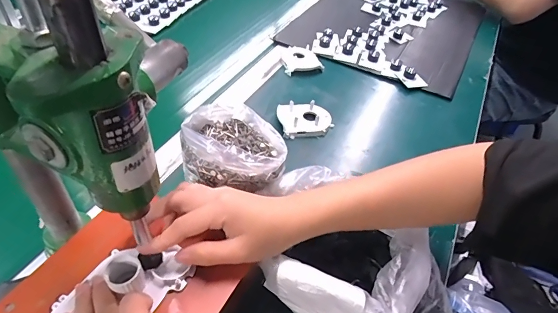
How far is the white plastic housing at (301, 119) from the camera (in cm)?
57.8
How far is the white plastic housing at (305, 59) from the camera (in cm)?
69.6
